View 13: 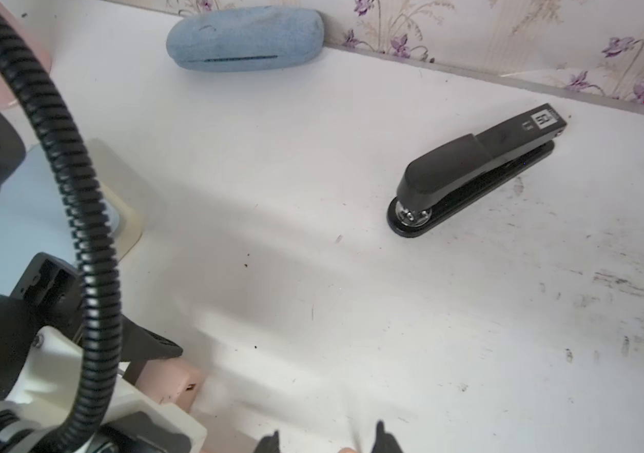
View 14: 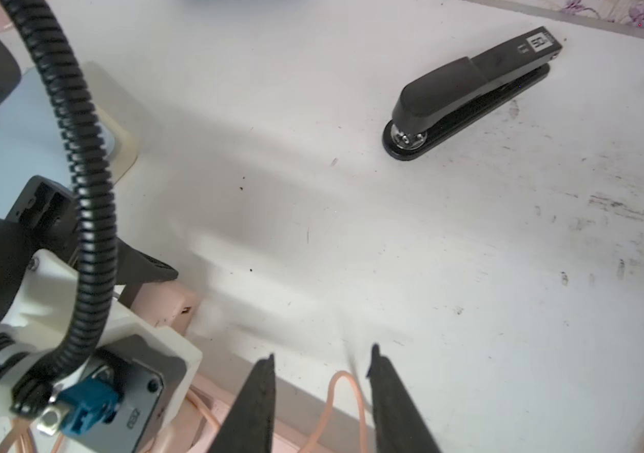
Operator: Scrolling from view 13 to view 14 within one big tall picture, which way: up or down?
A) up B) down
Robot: B
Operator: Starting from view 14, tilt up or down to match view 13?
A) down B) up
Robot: B
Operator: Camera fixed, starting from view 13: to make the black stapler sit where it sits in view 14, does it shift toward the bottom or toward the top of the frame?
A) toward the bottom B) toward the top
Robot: B
